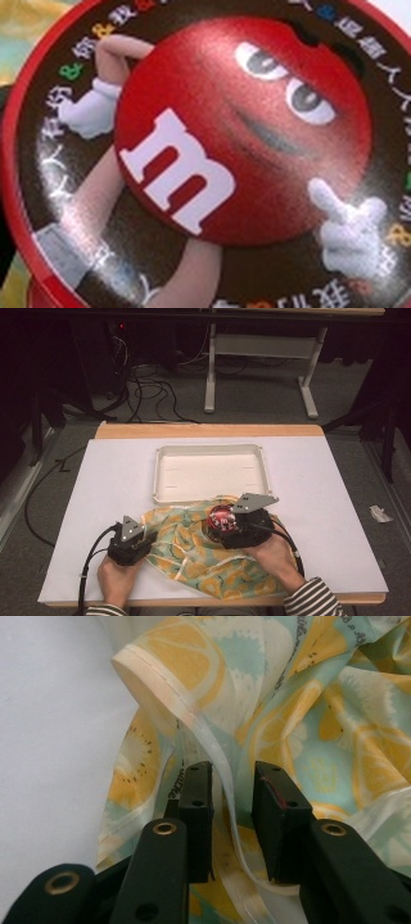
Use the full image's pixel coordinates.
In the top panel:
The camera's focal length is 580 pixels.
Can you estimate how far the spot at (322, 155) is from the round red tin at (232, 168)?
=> 0.014 metres
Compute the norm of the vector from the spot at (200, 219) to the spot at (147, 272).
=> 0.010 metres
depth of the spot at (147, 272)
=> 0.078 metres
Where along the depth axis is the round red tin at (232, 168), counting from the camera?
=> 0.084 metres
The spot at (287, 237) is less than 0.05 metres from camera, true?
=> no
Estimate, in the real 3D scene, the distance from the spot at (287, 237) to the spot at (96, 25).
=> 0.046 metres
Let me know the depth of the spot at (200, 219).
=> 0.081 metres
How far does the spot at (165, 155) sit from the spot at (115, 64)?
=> 0.018 metres
